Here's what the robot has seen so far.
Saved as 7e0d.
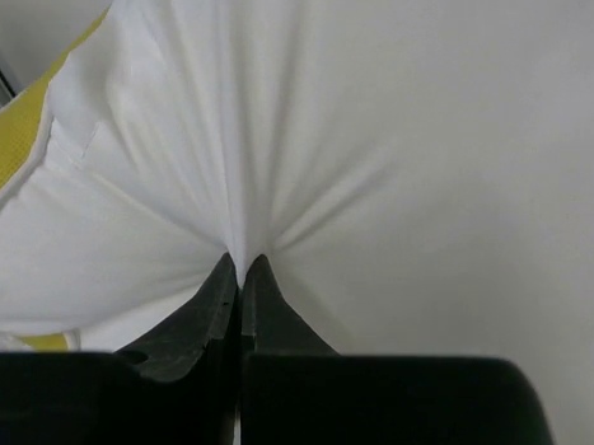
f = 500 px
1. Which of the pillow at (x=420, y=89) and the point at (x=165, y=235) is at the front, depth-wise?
point at (x=165, y=235)
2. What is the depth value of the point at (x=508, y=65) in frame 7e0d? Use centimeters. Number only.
23.5
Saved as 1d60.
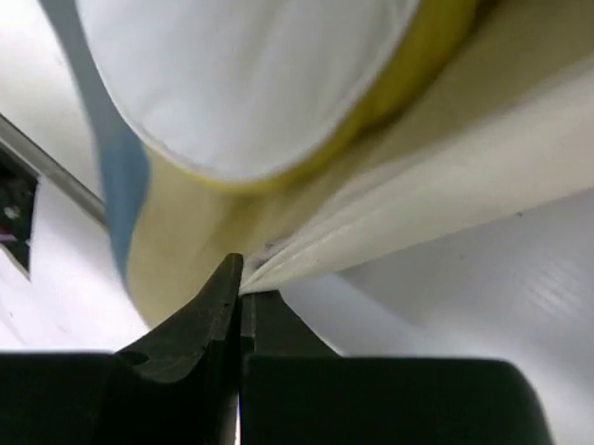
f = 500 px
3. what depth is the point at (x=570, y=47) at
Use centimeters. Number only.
15.5
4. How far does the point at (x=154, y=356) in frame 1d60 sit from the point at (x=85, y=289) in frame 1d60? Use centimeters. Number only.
39.1
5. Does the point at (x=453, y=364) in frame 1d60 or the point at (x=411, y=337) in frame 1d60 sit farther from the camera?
point at (x=411, y=337) in frame 1d60
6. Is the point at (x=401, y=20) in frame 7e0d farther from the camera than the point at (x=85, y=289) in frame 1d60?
No
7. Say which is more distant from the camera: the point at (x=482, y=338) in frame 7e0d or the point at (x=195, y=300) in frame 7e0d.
point at (x=482, y=338) in frame 7e0d
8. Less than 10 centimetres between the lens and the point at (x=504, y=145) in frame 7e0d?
No
